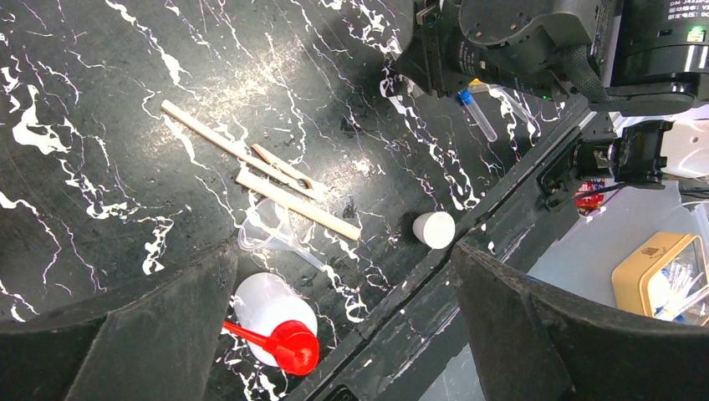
Input: If I wanted my jaws lined up with the white cup at <434, 225>, how far would I slide sideways? I need it in inches.
Output: Right by 4.2 inches
Input: how far forward must the claw go to be level with the white cup at <434, 225>
I need it in inches.
Output: Approximately 6.9 inches
